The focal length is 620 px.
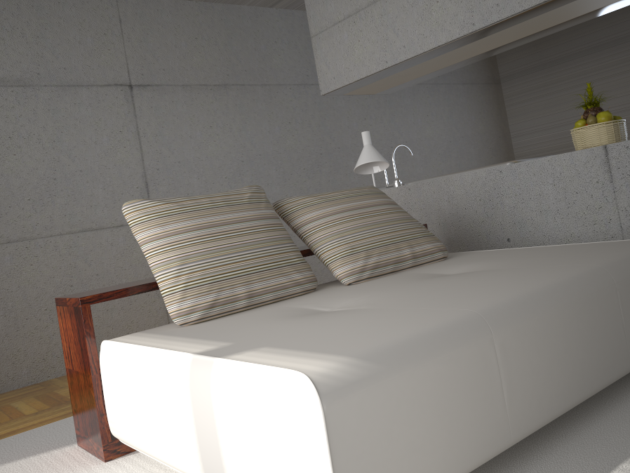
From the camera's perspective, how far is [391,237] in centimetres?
335

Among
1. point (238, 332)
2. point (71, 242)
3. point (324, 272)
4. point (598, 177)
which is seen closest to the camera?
point (238, 332)

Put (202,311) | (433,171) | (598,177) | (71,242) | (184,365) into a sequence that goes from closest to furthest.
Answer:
(184,365) → (202,311) → (598,177) → (71,242) → (433,171)

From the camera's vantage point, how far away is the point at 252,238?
3.00 metres

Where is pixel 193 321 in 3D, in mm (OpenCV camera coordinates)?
(-522, 364, 2707)

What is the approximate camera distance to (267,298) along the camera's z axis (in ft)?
9.59

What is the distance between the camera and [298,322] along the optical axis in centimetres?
230

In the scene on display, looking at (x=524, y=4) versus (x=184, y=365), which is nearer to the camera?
(x=184, y=365)

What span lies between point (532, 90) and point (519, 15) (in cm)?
473

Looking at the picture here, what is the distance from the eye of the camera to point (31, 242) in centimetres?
488

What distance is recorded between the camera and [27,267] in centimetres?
485

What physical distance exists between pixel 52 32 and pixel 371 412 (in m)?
4.69

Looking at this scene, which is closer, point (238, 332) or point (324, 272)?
point (238, 332)

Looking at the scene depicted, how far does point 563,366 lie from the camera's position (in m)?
2.11

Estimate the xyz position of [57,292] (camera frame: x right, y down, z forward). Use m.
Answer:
(-2.03, 0.44, 4.97)

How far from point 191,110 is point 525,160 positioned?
3.08m

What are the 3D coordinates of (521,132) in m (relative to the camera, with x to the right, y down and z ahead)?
(2.91, -1.47, 8.61)

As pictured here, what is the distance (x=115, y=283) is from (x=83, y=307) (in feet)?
8.48

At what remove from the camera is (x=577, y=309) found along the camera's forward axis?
2.20 m

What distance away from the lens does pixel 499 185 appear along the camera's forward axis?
13.9 ft

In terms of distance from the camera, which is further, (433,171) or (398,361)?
(433,171)

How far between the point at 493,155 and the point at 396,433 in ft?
24.2

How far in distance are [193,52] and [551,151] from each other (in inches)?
199
